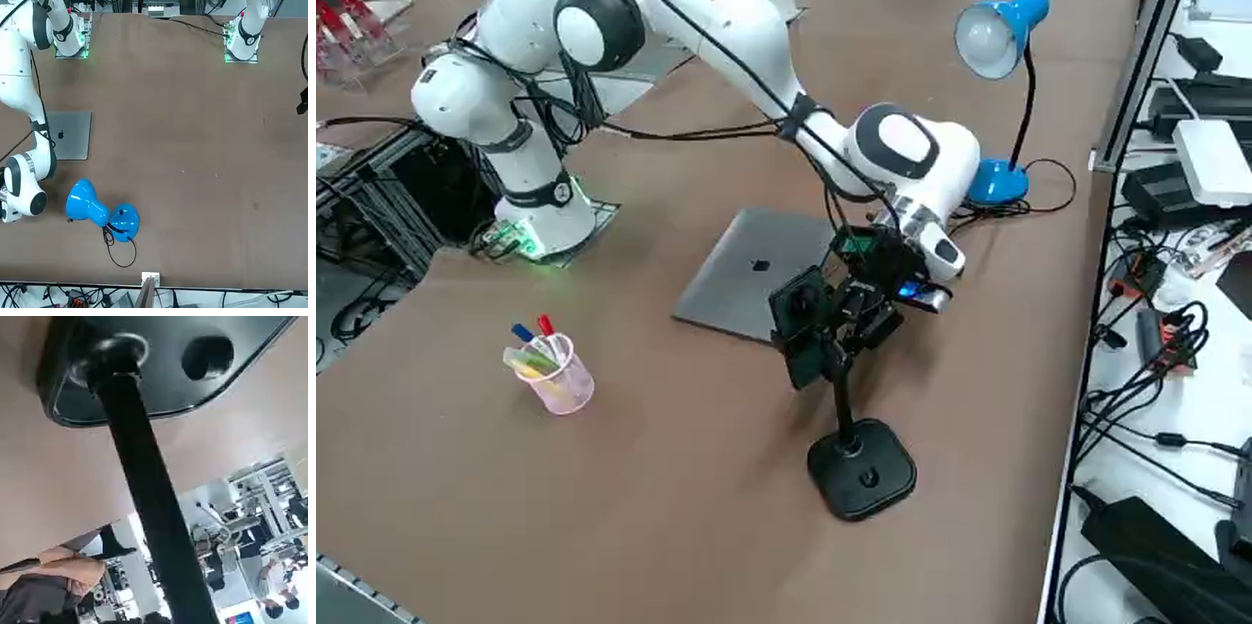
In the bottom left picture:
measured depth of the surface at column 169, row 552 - 0.2 m.
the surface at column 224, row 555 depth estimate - 5.7 m.
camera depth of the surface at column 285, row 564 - 5.7 m.
